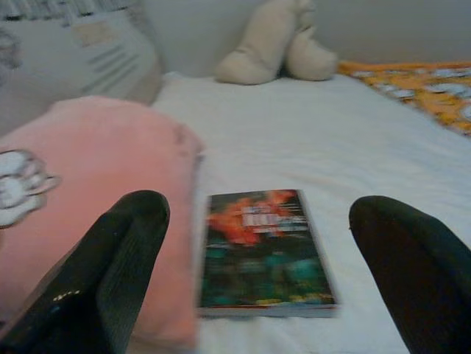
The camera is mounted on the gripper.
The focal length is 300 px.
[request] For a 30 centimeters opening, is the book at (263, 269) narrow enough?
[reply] Yes
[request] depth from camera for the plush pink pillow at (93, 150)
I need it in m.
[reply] 0.339 meters
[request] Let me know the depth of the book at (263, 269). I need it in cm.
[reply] 35.2 centimeters
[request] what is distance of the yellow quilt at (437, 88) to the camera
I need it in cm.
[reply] 101.6 centimeters
